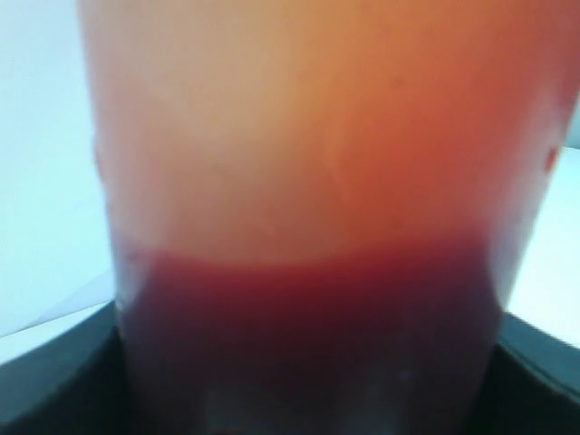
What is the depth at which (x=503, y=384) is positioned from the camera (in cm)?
7.6

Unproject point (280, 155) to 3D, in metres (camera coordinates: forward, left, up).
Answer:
(0.055, 0.001, 0.005)

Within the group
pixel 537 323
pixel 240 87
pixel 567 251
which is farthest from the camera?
pixel 567 251

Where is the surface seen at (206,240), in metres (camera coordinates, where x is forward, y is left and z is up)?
(0.061, 0.011, -0.006)

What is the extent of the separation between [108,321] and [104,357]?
12 mm

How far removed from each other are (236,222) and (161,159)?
13 millimetres

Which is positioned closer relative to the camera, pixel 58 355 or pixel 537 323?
pixel 58 355

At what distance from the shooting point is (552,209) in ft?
1.759

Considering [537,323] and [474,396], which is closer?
[474,396]

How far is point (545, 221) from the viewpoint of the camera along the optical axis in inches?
20.15

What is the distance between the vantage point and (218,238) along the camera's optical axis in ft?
0.199

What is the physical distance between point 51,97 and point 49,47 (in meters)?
0.039

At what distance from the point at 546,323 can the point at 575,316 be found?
2.6 centimetres

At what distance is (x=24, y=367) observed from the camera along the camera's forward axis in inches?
2.69

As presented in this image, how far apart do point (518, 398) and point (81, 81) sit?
1.265 ft

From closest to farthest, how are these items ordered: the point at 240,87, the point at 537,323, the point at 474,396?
1. the point at 240,87
2. the point at 474,396
3. the point at 537,323

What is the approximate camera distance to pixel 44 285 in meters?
0.414

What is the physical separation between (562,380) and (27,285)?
44.1 centimetres

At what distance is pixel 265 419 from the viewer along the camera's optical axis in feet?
0.231

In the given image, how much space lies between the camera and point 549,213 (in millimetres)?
529

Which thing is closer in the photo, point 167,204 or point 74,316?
point 167,204

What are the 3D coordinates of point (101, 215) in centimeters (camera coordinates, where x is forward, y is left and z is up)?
(41.7, 17.4, -1.7)

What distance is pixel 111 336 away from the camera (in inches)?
3.14
